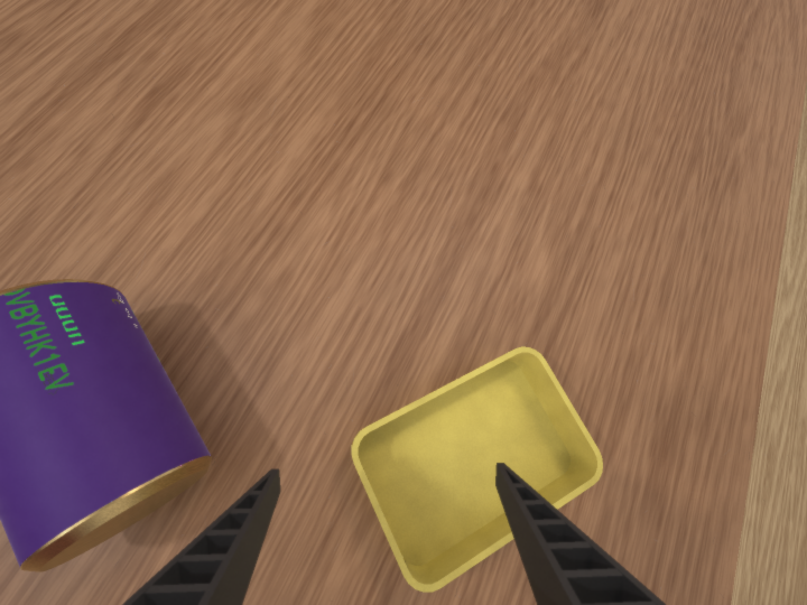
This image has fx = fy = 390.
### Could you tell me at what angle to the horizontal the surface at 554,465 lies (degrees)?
0°.

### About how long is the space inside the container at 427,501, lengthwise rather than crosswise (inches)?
5 in.

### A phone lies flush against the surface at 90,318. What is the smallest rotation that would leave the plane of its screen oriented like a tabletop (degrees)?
50°.

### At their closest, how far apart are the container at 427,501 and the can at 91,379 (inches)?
3 in.

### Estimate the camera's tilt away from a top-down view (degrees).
20°.

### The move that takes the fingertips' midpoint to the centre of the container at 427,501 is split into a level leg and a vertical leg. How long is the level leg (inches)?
2 in.

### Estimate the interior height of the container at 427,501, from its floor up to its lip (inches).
1 in.

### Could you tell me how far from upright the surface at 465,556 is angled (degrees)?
1°.

